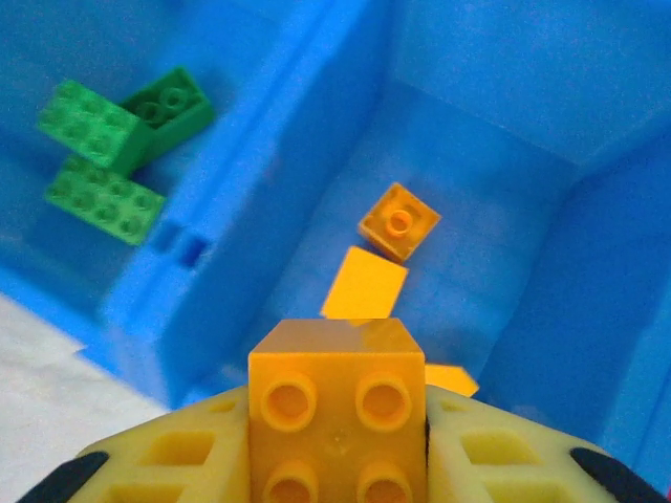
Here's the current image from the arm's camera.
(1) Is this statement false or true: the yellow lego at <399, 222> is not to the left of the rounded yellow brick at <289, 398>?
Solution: true
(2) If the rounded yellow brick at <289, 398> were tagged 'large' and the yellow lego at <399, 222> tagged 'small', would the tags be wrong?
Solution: yes
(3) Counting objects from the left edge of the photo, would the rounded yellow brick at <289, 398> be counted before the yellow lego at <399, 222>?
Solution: yes
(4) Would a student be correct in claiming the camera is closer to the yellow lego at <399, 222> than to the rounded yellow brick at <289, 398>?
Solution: no
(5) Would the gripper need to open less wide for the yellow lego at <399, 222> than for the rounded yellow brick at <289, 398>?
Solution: no
